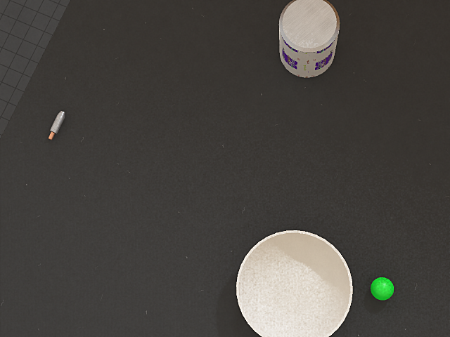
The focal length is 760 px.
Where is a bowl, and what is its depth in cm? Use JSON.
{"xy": [294, 286], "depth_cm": 97.9}
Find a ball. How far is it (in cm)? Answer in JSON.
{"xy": [382, 288], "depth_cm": 94.6}
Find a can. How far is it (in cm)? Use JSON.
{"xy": [308, 36], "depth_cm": 92.9}
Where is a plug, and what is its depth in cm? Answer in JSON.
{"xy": [57, 124], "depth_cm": 103.8}
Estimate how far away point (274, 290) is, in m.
0.980
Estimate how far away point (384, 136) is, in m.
1.010
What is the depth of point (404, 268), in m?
0.976
